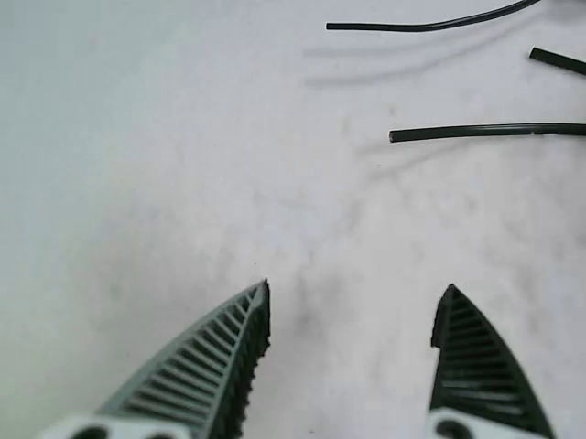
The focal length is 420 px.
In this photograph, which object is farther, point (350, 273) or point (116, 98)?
point (116, 98)

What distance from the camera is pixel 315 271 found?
0.169m

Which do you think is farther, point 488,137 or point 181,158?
point 181,158

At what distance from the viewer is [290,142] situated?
0.189 m

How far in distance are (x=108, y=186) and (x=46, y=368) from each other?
84 millimetres

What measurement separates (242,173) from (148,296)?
0.067 metres

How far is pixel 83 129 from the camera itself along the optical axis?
213 mm

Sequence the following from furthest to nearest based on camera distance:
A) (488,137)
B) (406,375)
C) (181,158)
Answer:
(181,158) → (488,137) → (406,375)

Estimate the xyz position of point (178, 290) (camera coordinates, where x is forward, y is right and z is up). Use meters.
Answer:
(0.177, -0.045, -0.032)

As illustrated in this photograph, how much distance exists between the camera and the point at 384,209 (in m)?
0.171

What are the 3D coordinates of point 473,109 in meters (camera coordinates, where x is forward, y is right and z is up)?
(0.177, 0.081, 0.045)

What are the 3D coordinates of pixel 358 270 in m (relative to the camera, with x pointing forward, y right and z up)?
(0.165, 0.030, -0.022)

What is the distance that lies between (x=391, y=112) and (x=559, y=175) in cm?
7.0

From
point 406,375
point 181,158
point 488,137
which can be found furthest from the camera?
point 181,158

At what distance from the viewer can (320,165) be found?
0.599ft

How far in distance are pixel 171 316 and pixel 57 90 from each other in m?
0.143

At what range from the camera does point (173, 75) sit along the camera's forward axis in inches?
8.39

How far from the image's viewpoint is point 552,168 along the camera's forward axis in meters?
0.164

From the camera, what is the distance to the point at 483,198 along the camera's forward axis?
165 millimetres

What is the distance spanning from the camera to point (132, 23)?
229 mm

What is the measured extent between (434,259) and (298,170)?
6.7cm

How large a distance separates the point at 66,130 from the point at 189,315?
0.120m
